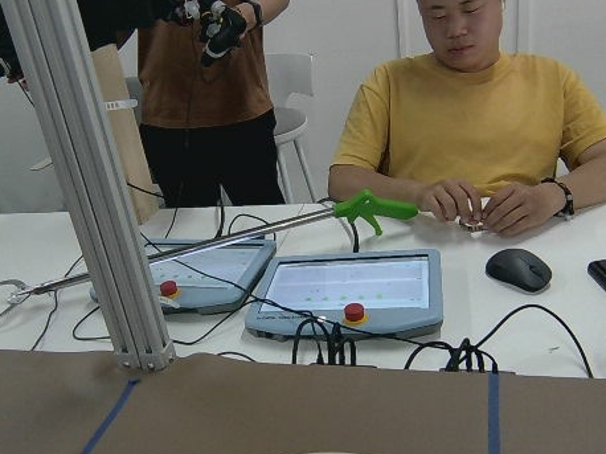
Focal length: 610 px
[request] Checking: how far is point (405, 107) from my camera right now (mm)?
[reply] 1391 millimeters
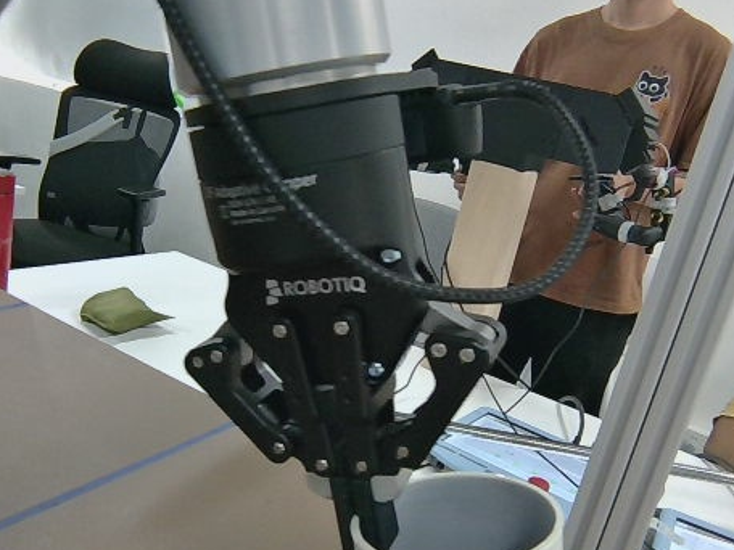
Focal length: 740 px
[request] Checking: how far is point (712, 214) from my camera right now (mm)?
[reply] 552 millimeters
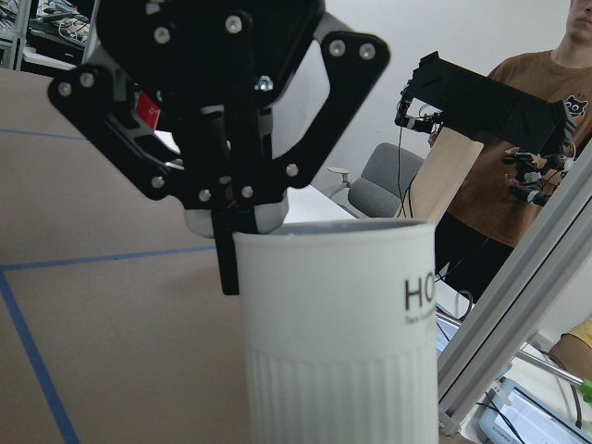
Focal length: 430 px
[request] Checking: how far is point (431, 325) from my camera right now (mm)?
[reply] 192 millimeters
